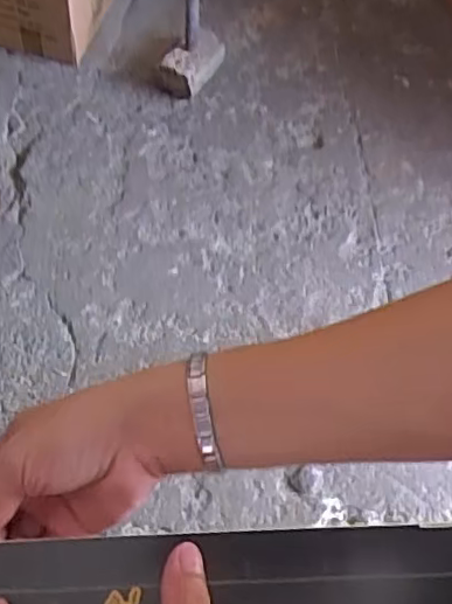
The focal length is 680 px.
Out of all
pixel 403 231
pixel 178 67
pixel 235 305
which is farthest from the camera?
pixel 178 67

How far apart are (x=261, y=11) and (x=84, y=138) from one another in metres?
0.581

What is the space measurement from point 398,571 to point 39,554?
177 millimetres

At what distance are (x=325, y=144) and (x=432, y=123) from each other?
0.248 m

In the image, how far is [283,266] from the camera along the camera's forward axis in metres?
1.295

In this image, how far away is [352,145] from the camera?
148.0 cm

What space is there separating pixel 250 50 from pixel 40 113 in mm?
520

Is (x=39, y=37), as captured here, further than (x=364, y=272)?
Yes

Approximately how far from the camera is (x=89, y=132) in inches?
56.84

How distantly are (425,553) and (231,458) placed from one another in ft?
0.348

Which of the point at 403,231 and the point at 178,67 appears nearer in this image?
the point at 403,231

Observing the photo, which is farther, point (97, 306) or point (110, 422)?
point (97, 306)

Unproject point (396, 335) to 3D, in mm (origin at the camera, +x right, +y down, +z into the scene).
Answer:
(78, 16, 319)

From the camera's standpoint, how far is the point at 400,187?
142.5 cm

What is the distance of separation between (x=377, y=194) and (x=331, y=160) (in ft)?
0.410

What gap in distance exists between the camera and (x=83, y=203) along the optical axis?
4.460 ft

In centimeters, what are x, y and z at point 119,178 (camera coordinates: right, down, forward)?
(-22.2, -25.8, 141.1)

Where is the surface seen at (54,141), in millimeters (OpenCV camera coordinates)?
(-365, -340, 1432)

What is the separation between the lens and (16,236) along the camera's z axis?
1.296 meters

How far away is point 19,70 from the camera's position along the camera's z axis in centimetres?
153.2

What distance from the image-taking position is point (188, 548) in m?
0.322

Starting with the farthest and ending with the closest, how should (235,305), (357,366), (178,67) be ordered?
(178,67) → (235,305) → (357,366)

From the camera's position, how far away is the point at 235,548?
0.331m
